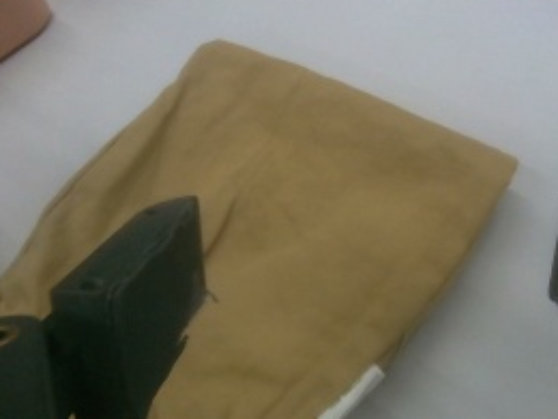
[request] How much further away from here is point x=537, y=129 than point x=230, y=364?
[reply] roughly 4.1 cm
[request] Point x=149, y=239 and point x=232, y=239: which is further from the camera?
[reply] point x=232, y=239
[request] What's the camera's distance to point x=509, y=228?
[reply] roughly 18.8 cm
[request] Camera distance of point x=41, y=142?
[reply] roughly 29.1 cm
